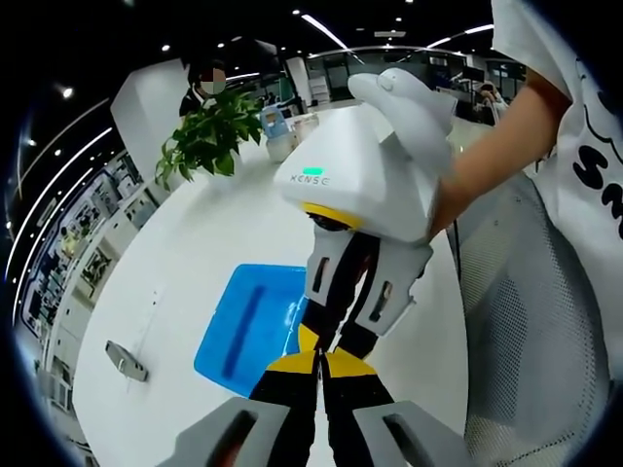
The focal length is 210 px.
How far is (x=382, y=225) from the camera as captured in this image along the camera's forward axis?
83mm

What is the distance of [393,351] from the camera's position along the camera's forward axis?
0.699ft

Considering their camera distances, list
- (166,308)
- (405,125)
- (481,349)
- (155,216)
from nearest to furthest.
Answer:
(405,125)
(481,349)
(166,308)
(155,216)

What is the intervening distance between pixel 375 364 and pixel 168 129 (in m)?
3.483

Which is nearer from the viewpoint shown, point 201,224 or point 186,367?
point 186,367

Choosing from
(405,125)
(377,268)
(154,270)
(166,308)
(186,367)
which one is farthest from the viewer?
(154,270)

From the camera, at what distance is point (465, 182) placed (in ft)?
0.413

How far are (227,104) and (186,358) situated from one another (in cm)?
66.8

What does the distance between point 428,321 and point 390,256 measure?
0.164 metres

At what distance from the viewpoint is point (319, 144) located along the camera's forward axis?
7.9 cm

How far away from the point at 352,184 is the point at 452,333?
24.0 centimetres

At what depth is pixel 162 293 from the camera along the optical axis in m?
0.377

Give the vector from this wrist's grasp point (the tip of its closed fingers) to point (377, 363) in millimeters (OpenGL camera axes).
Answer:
(62, -75, -93)

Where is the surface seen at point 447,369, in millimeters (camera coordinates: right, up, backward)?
(147, -140, -177)

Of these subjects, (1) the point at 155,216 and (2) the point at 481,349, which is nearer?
(2) the point at 481,349

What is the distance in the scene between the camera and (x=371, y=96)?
68mm

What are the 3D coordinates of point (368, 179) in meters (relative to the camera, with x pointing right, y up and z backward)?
(0.017, 0.025, -0.069)

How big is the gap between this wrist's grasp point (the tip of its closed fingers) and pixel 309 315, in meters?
0.044

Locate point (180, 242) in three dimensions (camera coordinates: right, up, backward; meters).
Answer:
(-0.413, 0.020, -0.499)

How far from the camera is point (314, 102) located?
440.0 cm

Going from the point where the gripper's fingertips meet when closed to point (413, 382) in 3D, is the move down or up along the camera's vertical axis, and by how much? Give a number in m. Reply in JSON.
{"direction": "down", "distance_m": 0.093}

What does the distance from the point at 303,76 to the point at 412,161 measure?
582.9 cm

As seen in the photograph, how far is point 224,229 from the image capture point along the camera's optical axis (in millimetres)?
475

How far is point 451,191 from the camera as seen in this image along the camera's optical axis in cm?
12.9

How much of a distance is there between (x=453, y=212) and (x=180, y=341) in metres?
0.436

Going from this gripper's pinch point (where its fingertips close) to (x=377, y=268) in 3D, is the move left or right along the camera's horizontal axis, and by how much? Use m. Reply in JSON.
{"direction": "right", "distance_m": 0.032}
